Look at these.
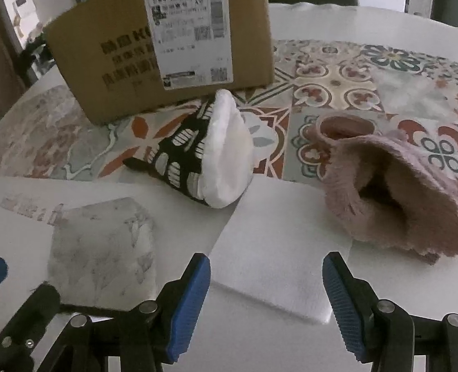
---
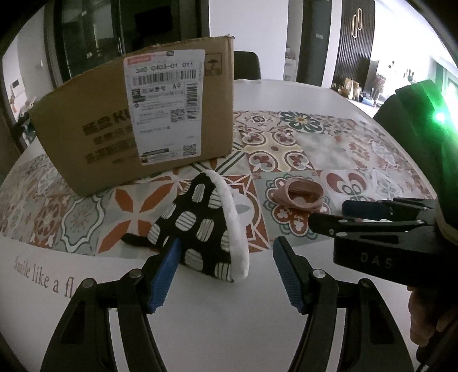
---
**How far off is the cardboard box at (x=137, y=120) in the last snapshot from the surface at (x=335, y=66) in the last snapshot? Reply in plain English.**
Around 2766 millimetres, point to point.

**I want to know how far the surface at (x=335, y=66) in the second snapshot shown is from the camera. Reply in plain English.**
It's roughly 1606 millimetres from the lens.

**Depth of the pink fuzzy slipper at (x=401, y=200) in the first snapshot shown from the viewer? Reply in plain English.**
The pink fuzzy slipper at (x=401, y=200) in the first snapshot shown sits about 111 millimetres away.

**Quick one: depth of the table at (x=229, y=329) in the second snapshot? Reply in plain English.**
It's about 108 millimetres away.

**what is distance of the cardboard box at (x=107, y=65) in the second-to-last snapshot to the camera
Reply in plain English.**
The camera is 223 millimetres from the cardboard box at (x=107, y=65) in the second-to-last snapshot.

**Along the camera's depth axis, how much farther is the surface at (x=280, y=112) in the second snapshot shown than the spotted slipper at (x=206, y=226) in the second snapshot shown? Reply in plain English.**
By about 218 millimetres.

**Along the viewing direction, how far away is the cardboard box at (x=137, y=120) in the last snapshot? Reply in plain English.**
Estimated at 151 millimetres.

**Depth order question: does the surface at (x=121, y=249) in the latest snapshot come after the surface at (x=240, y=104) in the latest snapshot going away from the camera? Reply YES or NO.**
NO.

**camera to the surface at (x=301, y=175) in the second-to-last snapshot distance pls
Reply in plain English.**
The camera is 176 millimetres from the surface at (x=301, y=175) in the second-to-last snapshot.

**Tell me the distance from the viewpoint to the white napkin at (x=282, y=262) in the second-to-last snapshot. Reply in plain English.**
I'd say 139 millimetres.

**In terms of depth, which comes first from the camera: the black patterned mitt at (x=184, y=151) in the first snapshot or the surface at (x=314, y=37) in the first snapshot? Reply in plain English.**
The black patterned mitt at (x=184, y=151) in the first snapshot, I think.

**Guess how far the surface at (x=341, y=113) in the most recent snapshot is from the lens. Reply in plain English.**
The surface at (x=341, y=113) in the most recent snapshot sits about 374 millimetres away.

